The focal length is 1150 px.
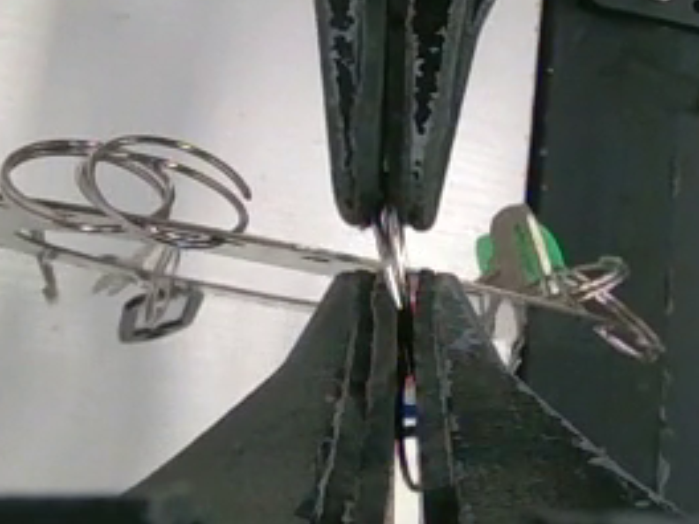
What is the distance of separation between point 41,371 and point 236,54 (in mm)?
137

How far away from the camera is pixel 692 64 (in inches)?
19.39

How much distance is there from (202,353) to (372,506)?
35.1 centimetres

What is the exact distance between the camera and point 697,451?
477 millimetres

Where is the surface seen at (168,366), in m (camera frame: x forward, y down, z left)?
(0.425, 0.037, 0.065)

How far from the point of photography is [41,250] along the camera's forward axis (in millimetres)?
409

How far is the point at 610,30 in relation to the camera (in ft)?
1.588

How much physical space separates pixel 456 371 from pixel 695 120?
41.6cm

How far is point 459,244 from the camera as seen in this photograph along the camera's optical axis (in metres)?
0.458

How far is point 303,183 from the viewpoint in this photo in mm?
443

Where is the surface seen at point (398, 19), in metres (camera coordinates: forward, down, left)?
(0.127, -0.027, -0.006)

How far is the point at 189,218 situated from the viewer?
431mm

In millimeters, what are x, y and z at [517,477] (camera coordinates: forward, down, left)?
(82, 15, -12)

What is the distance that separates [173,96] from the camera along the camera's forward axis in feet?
1.422

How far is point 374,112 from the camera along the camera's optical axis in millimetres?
132

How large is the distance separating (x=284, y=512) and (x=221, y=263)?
360mm
